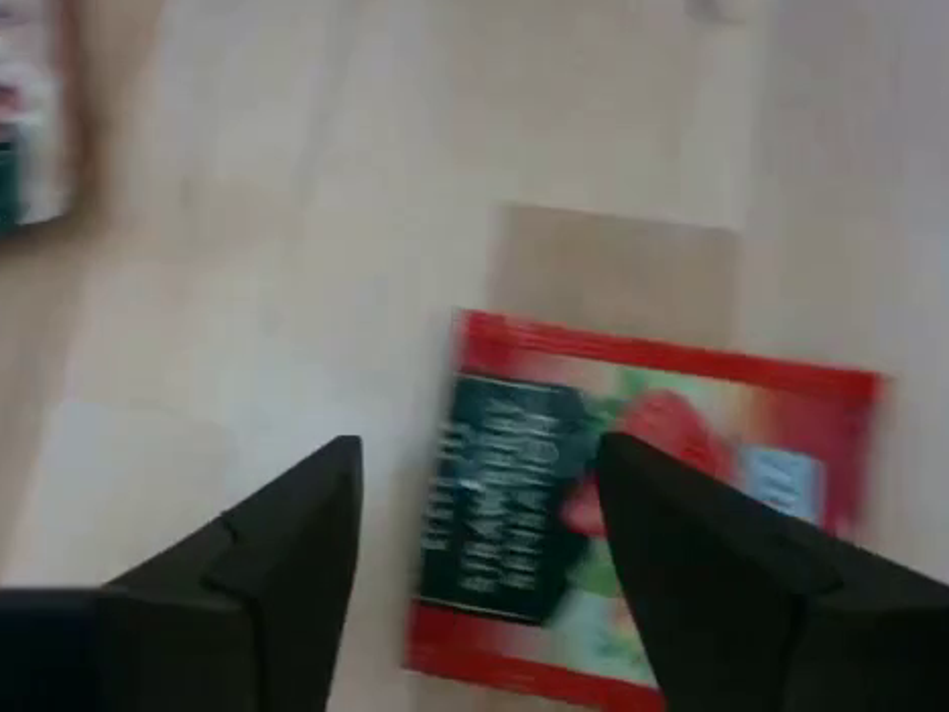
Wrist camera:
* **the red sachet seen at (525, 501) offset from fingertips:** 0.8 cm right, 1.2 cm down, 0.8 cm forward
